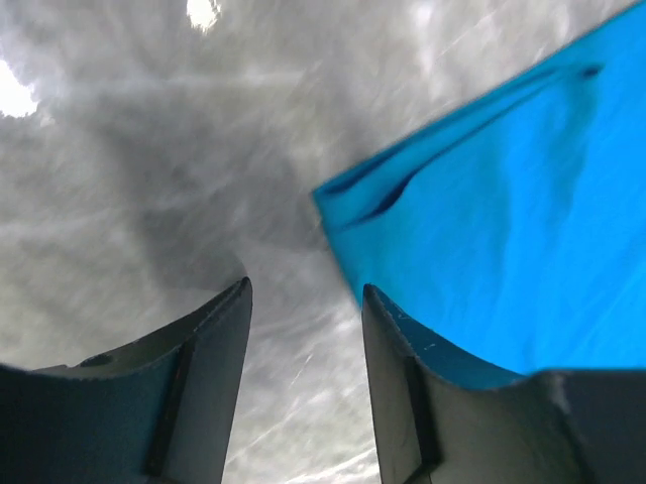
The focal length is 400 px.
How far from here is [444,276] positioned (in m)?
0.19

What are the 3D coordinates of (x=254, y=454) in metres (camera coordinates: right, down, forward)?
(-0.036, 0.112, 0.209)

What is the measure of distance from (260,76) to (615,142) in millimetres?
180

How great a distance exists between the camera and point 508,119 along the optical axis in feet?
0.51

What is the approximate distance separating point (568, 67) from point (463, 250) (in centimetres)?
8.6

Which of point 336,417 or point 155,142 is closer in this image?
point 155,142

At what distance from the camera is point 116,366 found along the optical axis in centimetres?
7.0

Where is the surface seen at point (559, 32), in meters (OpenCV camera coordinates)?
(0.091, -0.081, 0.148)

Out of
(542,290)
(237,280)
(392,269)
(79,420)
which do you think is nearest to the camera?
(79,420)

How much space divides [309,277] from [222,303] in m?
0.05

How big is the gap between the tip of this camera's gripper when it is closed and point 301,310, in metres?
0.02

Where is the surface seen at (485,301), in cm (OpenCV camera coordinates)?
(8.9, 3.1, 21.4)

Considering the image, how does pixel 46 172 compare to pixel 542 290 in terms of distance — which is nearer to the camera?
pixel 46 172

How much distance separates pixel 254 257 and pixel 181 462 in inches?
3.09

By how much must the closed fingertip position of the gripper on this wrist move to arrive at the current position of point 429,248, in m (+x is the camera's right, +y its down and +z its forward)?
(0.054, -0.016, 0.027)

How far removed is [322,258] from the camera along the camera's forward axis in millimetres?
159

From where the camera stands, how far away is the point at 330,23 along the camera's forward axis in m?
0.12

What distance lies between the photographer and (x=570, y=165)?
0.19m

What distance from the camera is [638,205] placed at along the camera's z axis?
230mm

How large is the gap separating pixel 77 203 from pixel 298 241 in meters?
0.07

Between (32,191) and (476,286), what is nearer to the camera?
(32,191)

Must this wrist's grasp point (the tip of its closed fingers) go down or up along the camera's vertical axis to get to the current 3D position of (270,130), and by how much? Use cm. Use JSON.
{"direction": "up", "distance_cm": 5.4}

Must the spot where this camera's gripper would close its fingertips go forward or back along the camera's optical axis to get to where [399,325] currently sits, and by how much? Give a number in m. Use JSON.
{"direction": "back", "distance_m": 0.048}

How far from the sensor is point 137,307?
138 mm

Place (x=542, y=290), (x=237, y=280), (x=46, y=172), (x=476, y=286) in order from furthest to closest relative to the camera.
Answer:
(x=542, y=290) > (x=476, y=286) > (x=237, y=280) > (x=46, y=172)

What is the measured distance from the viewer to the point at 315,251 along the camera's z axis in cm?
15.6
